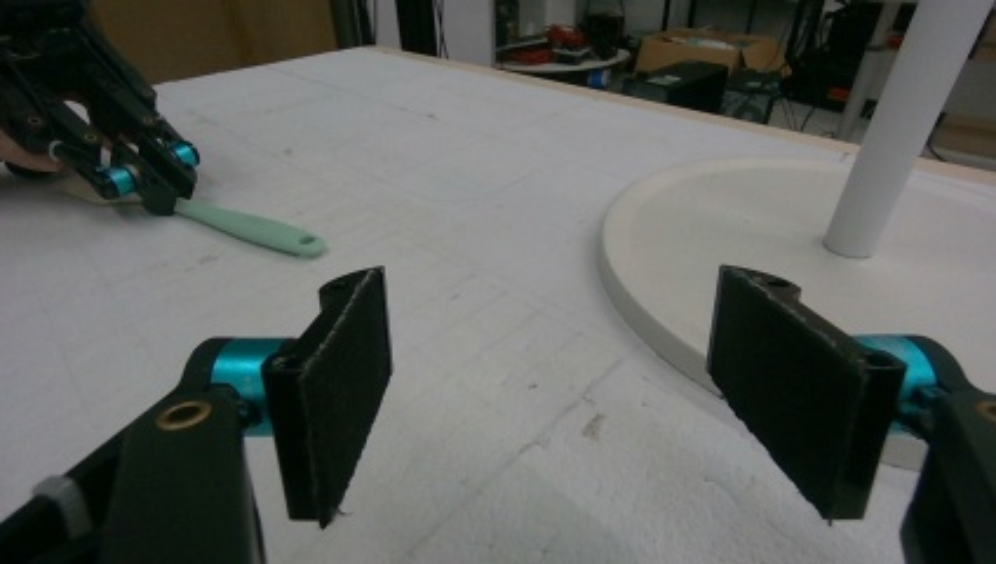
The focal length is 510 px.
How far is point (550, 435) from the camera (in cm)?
15.5
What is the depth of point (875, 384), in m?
0.065
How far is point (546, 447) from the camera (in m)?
0.152
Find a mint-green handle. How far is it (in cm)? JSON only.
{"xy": [257, 229], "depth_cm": 25.5}
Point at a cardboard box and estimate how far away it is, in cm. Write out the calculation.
Position in the image: (734, 50)
Opposite edges: (640, 50), (781, 50)
Size in the image = 781 - 640 = 141 px
True size: about 64.4 cm
Distance = focal length * true size / size in the image = 510 * 64.4 / 141 = 232.9 cm
